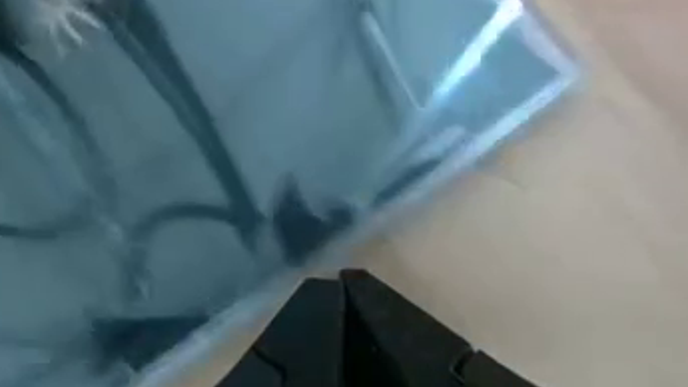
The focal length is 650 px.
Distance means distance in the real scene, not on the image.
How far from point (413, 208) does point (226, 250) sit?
0.031 m

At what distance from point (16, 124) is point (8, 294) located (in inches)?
1.16

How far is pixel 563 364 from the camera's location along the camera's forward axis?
96mm

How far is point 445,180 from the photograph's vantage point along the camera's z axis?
0.313ft

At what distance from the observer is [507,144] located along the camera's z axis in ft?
0.316

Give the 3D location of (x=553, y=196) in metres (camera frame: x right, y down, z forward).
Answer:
(0.029, 0.000, 0.096)

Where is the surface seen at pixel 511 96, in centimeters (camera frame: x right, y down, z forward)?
(2.4, -1.4, 9.7)

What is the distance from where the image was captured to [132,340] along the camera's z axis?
0.106 meters

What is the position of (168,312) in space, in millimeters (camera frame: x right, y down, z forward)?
(-29, 20, 106)

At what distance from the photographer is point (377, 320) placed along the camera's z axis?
0.283ft

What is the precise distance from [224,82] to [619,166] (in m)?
0.061

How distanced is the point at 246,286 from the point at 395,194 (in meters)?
0.028

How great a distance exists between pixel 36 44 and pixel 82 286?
4.3 cm

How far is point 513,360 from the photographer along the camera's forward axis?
0.097 meters

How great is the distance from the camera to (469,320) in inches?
3.77

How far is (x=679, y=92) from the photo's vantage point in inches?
3.84

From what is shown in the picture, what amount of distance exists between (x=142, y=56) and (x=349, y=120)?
3.7 centimetres

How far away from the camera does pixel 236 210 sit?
0.343ft
